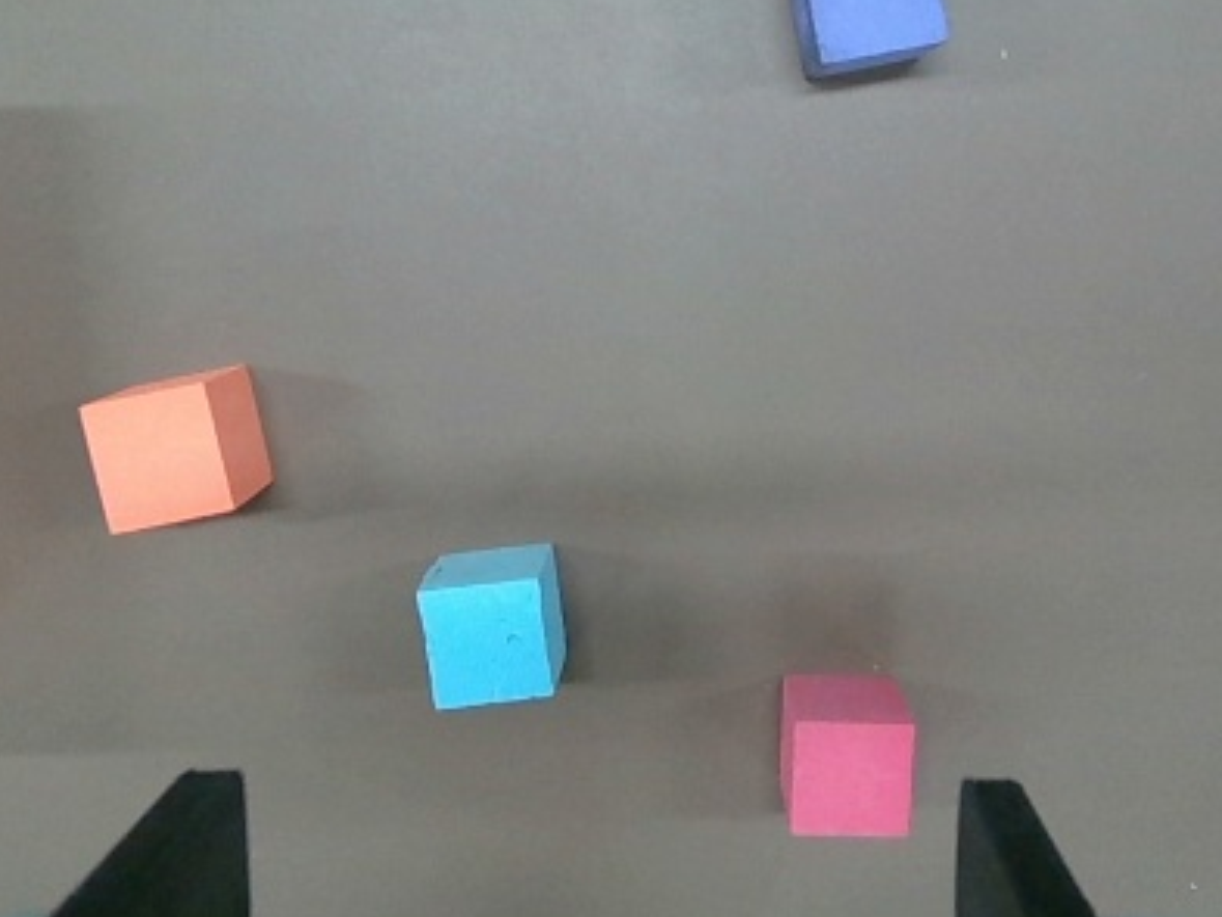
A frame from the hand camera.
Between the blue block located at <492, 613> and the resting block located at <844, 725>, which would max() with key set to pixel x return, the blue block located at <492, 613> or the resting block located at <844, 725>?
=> The resting block
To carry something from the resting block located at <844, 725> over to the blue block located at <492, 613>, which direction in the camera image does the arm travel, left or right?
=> Left
